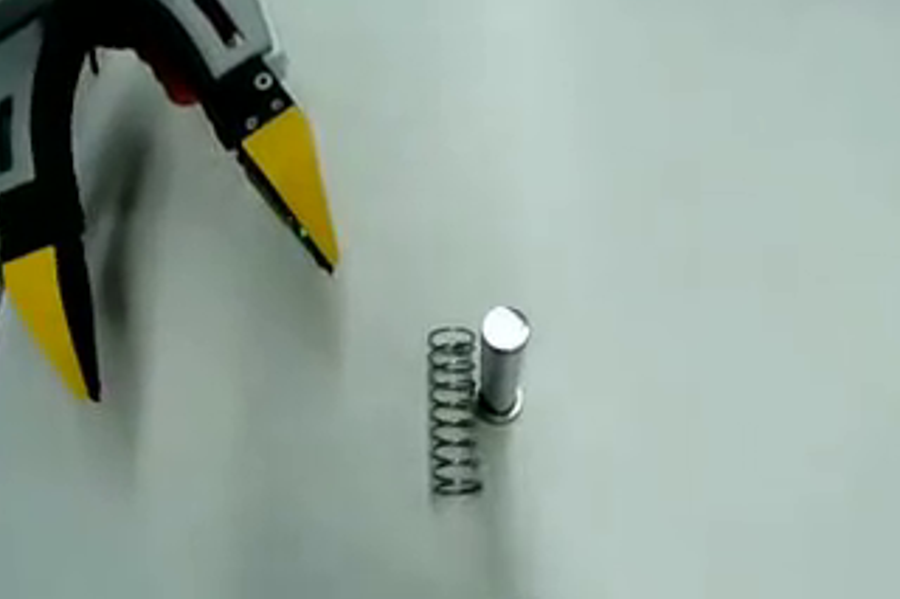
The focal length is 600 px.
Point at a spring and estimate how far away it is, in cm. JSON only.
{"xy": [451, 341], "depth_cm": 19.9}
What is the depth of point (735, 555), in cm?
18.3
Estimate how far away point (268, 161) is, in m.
0.163
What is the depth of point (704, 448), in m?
0.195
